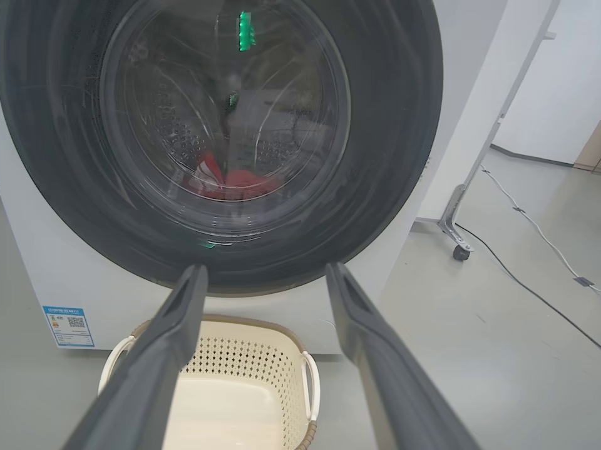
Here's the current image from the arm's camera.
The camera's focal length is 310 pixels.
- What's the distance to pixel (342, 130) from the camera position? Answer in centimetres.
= 38.2
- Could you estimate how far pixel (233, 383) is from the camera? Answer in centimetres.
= 50.4
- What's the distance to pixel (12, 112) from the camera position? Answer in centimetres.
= 26.4
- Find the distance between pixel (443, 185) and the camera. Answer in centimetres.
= 114.1
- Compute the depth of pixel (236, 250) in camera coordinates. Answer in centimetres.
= 39.8
